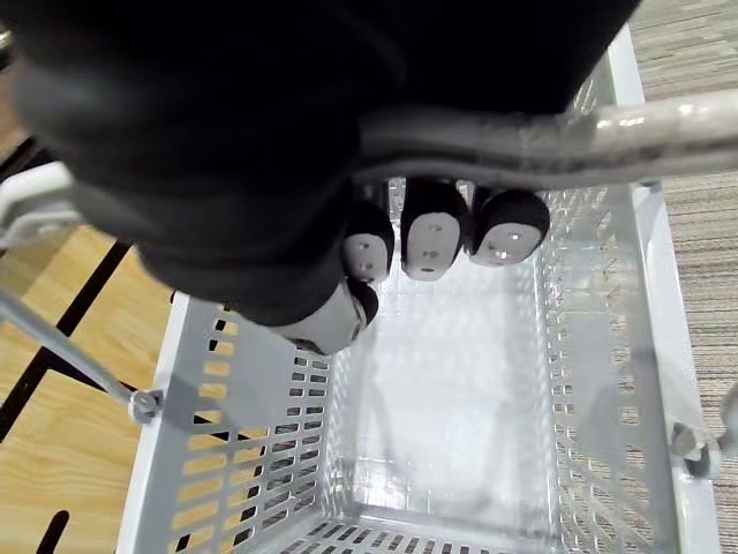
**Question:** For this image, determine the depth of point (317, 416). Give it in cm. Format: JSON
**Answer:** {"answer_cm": 34.7}

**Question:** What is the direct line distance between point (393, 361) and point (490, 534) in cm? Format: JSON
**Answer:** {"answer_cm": 17.0}

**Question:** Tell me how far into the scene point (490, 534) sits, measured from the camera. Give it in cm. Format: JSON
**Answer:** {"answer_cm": 29.9}

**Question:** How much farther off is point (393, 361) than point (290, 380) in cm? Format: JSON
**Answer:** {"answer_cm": 6.1}

